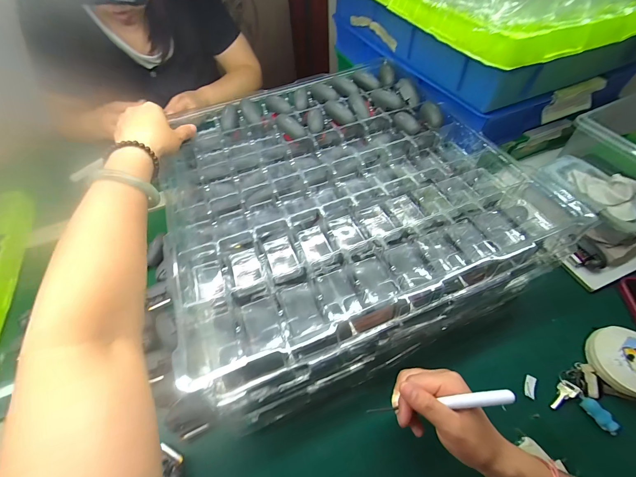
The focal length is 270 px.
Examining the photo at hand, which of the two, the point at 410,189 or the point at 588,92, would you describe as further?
the point at 588,92

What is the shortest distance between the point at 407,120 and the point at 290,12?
139.4 centimetres

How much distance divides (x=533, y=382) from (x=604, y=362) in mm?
89

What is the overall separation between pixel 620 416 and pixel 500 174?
0.33 m

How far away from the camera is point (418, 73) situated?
0.49 m

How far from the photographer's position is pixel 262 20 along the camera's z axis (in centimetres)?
140.6

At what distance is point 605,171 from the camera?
440 mm

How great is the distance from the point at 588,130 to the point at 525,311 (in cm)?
31.8

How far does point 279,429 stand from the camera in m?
0.36

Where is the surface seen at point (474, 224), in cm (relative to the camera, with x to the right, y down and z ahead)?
(20.9, -1.9, 36.3)

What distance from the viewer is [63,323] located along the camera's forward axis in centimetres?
18.6

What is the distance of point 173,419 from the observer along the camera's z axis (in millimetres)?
332

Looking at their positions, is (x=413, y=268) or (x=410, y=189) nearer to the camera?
(x=413, y=268)

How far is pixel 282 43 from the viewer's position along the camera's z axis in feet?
4.89

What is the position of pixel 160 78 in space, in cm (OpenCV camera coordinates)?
(-40.7, -41.3, 70.0)

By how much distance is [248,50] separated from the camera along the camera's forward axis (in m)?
0.74

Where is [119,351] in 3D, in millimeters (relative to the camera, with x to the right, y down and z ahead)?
(-147, 83, 201)

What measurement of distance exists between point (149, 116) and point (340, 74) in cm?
35.2

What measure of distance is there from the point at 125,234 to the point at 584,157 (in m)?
0.69

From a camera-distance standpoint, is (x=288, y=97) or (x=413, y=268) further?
(x=288, y=97)

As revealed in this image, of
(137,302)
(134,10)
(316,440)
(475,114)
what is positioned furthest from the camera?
(134,10)

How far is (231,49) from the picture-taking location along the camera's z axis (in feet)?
2.36

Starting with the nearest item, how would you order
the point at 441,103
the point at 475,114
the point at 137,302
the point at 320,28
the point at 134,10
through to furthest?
the point at 137,302 < the point at 475,114 < the point at 441,103 < the point at 134,10 < the point at 320,28
